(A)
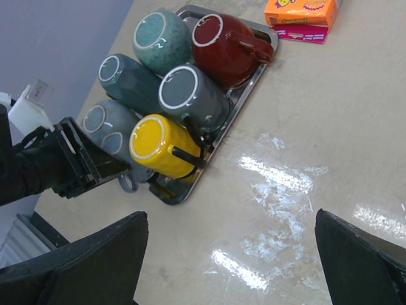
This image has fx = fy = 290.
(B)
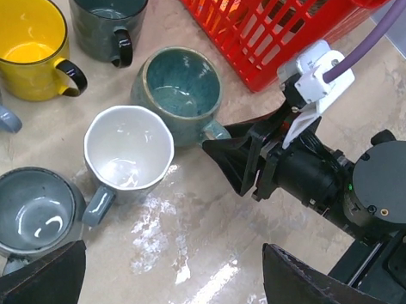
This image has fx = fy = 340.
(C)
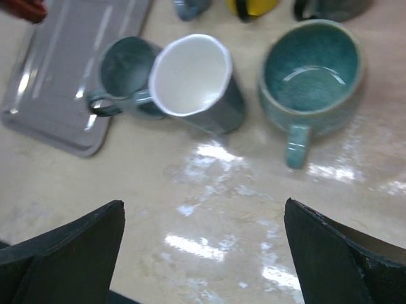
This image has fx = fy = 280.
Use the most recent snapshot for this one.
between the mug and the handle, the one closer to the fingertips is the handle.
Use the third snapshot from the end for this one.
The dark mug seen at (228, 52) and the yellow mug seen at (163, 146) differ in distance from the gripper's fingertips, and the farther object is the dark mug.
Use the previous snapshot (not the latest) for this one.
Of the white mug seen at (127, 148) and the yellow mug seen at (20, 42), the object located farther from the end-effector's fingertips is the yellow mug.
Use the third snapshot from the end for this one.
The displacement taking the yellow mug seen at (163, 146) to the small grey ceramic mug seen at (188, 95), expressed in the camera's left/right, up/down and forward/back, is 4 centimetres to the right, 7 centimetres up and 0 centimetres back.
